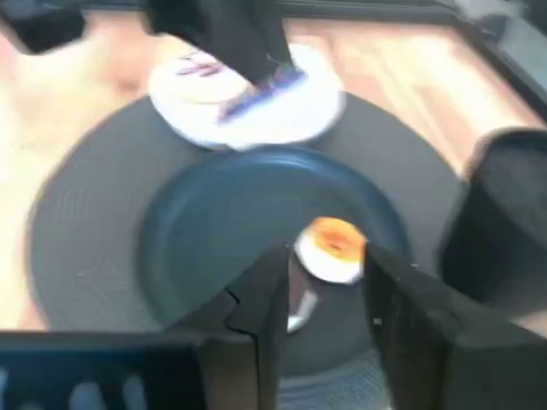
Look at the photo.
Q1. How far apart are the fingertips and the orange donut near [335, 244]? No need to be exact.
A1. 16 centimetres

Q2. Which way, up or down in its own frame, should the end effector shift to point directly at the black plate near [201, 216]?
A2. down

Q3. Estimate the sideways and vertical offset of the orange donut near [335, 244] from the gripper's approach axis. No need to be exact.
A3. 2 centimetres to the right and 6 centimetres down

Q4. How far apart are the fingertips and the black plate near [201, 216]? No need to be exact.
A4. 20 centimetres

